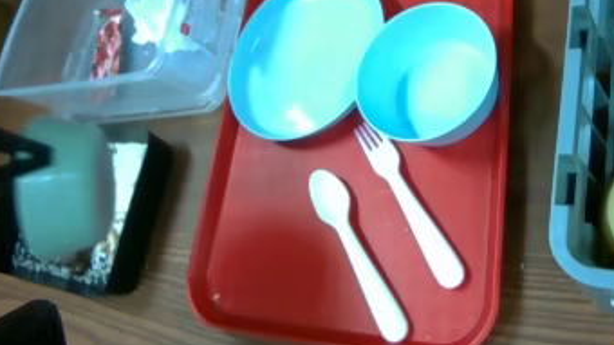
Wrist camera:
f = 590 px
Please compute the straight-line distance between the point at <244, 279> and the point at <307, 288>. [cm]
approx 7.2 cm
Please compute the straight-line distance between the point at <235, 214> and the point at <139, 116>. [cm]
approx 21.7 cm
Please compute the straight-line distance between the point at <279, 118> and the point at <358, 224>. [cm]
approx 14.7 cm
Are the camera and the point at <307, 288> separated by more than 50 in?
No
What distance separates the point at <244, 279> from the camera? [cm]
About 55.4 cm.
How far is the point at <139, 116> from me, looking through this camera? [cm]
It's 71.8 cm away.
